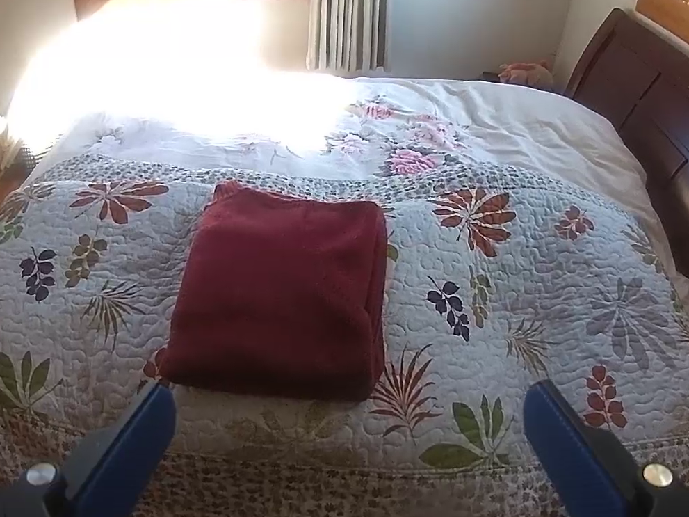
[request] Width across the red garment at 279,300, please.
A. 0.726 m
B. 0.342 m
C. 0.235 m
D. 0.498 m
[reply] C.
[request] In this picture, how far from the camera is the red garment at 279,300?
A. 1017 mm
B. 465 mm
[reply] B.
